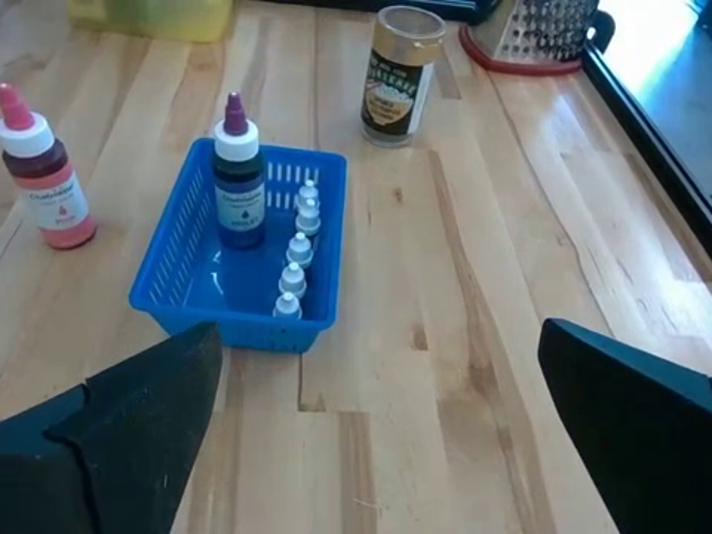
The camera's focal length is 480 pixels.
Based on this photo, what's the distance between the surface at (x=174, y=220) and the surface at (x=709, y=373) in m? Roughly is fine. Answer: about 0.39 meters
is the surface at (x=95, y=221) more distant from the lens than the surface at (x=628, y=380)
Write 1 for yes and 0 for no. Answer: 1
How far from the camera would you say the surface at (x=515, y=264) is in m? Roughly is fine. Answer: about 0.39 meters
